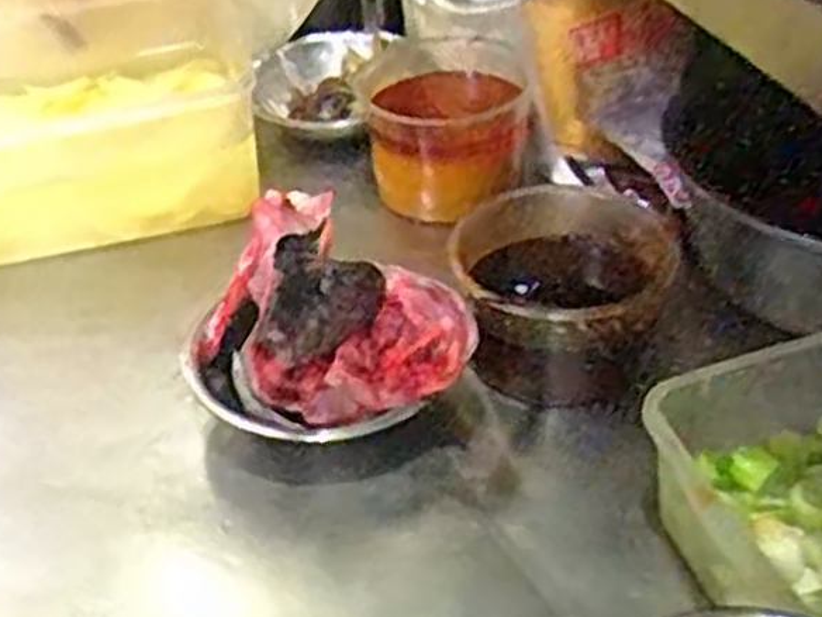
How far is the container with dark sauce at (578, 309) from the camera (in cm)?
72.0
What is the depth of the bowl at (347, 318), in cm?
66.8
